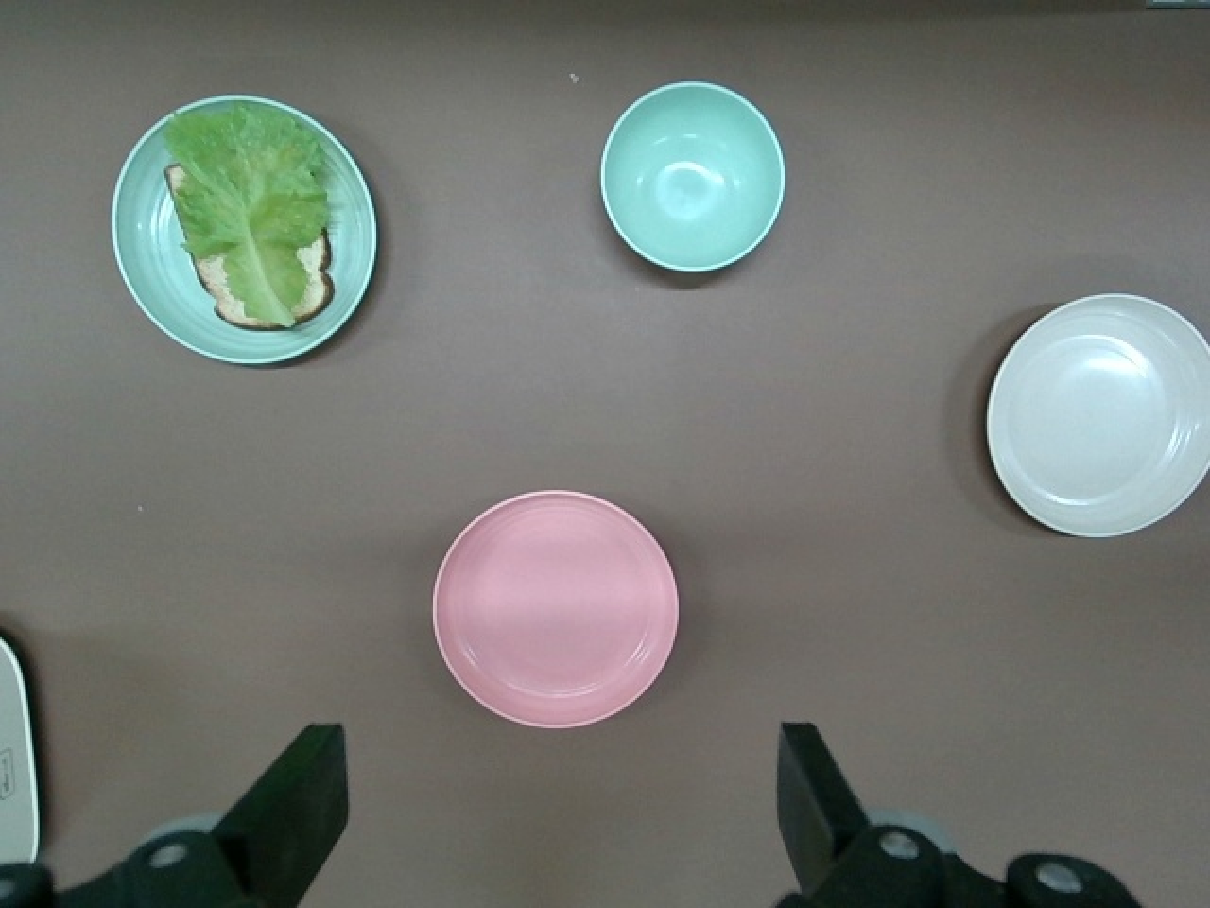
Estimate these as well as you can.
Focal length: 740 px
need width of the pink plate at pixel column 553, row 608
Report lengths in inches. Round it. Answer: approx. 8 inches
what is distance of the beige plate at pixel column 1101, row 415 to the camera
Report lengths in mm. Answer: approx. 596 millimeters
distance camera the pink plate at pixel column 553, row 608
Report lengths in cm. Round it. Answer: approx. 61 centimeters
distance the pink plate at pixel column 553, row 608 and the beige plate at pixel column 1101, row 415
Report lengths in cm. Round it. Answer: approx. 48 centimeters
